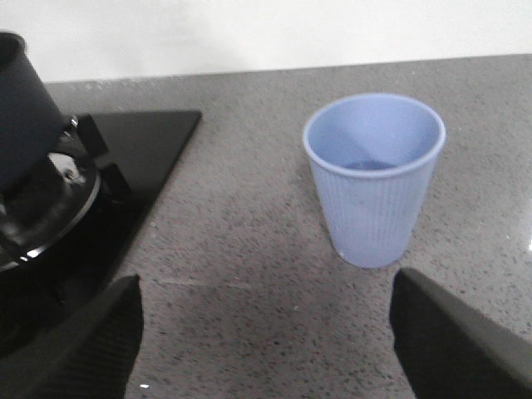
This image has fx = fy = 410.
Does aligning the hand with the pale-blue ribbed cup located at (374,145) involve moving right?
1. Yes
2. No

1

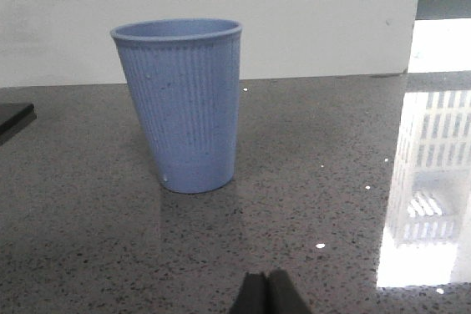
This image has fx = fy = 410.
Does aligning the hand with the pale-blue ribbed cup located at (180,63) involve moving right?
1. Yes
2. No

2

